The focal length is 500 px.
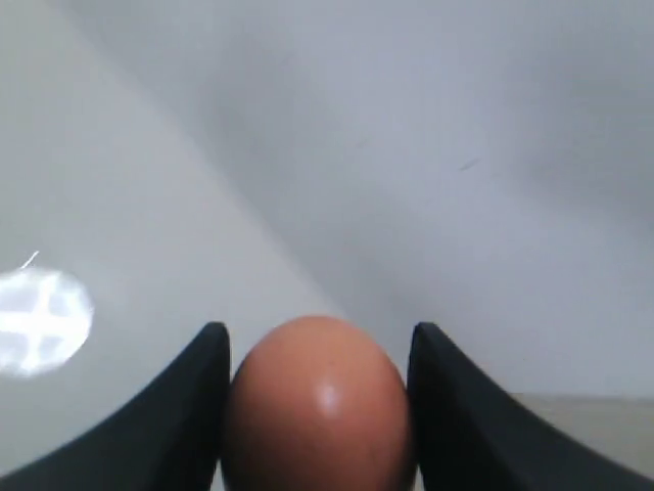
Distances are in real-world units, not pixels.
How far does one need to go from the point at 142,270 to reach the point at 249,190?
0.16m

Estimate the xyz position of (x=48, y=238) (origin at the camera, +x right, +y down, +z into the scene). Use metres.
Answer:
(-0.264, 0.014, 0.484)

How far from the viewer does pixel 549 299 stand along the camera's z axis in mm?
538

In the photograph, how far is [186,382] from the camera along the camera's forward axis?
0.09 meters

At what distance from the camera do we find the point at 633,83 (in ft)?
1.21

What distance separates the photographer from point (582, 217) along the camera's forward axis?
46.0cm

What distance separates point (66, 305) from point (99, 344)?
0.05m

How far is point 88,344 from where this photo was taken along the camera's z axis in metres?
0.48

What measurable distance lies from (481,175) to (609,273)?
0.490 feet

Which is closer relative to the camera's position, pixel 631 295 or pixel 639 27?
pixel 639 27

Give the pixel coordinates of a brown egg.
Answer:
[318, 404]

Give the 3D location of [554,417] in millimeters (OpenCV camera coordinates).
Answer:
(278, 236, 619)

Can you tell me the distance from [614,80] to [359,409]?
1.230ft

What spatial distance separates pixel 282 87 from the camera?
0.54 meters

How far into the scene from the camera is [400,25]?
0.45 meters

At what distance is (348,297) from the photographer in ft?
2.16

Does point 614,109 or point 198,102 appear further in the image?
point 198,102

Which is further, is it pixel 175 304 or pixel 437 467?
pixel 175 304
